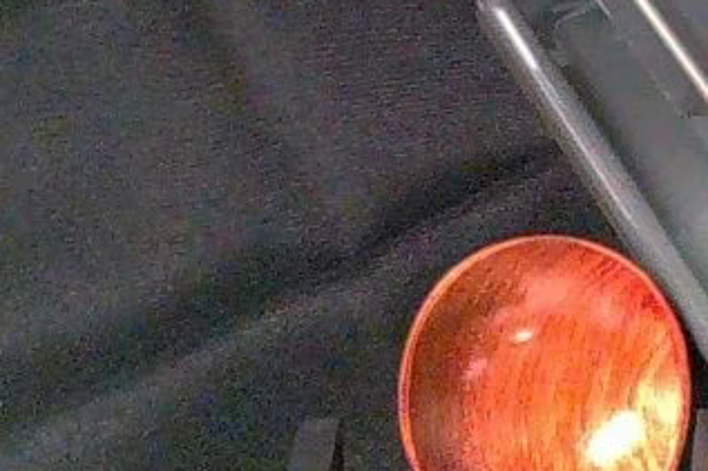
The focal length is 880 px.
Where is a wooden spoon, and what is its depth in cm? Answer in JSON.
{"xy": [546, 353], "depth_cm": 19.4}
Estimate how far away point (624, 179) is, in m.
0.21
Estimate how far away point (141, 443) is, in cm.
20.1
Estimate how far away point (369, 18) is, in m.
0.25
